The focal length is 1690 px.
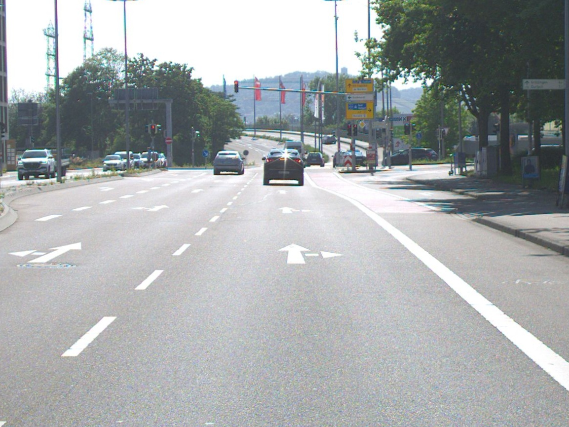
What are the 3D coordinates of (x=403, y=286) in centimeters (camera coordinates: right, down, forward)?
(135, 82, 1914)

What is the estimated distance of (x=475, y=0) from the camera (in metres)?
51.0

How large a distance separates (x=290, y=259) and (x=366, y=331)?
9472mm

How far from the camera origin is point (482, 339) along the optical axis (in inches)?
549

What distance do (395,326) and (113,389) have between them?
14.6ft

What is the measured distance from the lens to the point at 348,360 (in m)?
12.6

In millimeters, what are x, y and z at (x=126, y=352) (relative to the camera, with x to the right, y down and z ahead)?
(-1204, 1056, 12975)

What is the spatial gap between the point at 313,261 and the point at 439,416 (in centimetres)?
1333

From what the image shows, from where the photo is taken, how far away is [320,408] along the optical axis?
33.1 ft

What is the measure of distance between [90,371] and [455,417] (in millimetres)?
3020

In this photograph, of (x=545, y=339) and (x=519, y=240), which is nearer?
(x=545, y=339)

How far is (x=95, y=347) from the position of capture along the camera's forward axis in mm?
13265

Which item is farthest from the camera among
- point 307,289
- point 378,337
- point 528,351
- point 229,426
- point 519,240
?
point 519,240

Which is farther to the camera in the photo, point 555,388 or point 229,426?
point 555,388

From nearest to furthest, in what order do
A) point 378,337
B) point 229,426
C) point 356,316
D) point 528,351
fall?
point 229,426
point 528,351
point 378,337
point 356,316

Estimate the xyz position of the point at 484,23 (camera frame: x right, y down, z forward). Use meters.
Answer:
(7.11, -6.69, 59.83)

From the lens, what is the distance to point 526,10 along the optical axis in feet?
162

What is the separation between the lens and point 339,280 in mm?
19966

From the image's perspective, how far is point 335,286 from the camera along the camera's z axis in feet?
63.2

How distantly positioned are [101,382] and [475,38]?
49.7 m

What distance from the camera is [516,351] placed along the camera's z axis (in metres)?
13.2

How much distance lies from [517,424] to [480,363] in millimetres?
2772

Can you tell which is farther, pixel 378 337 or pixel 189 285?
pixel 189 285
